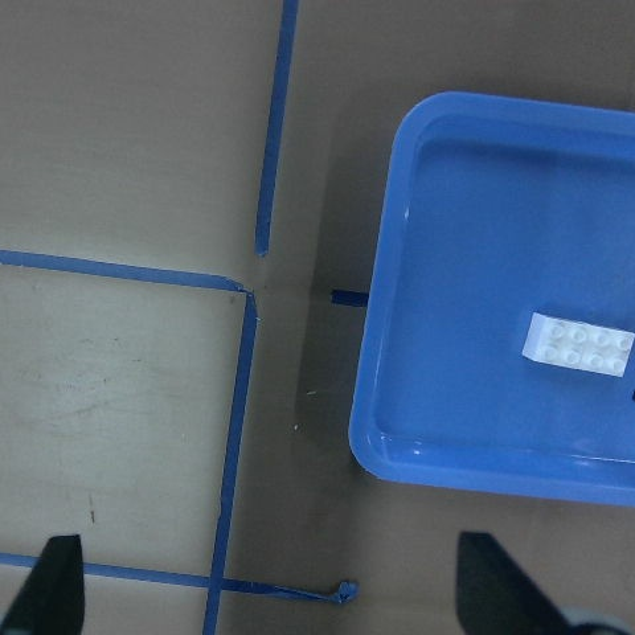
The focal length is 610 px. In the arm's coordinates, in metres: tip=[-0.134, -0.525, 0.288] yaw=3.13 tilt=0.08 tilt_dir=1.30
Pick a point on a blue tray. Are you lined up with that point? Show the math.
Blue tray: at (515, 218)
Going straight down, the gripper lands at: (251, 324)
Error right in the image ≈ 0.185 m
Error up in the image ≈ 0.075 m
Image right, in the arm's axes = (cos(yaw), sin(yaw)) = (cos(3.13), sin(3.13)) = (-1.000, 0.012)
Image up, in the arm's axes = (-sin(yaw), cos(yaw)) = (-0.012, -1.000)
Move = error right × image right + error up × image up = 0.185 × (-1.000, 0.012) + 0.075 × (-0.012, -1.000) = (-0.186, -0.073) m
New position = tip + move = (-0.134, -0.525) + (-0.186, -0.073) = (-0.320, -0.598) m
Length of the move = √((-0.186)² + (-0.073)²) = 0.200 m
Lined up (within 0.02 m)? 0.200 ≥ 0.02, so no
